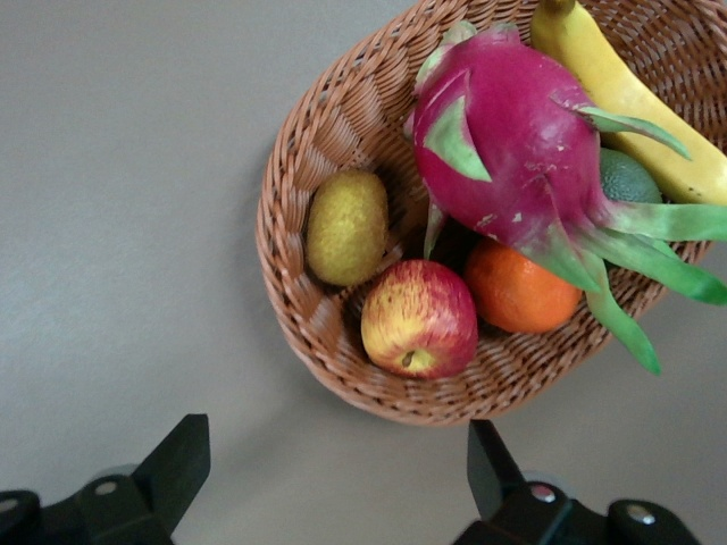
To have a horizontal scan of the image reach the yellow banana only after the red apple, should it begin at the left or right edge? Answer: Left.
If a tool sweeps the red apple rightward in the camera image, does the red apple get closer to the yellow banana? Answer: Yes.
